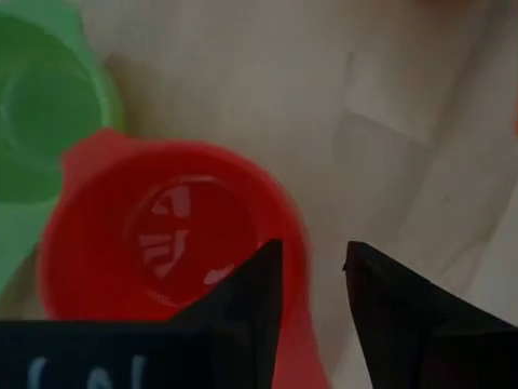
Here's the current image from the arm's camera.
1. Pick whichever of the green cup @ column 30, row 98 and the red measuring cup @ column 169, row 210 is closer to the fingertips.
the red measuring cup
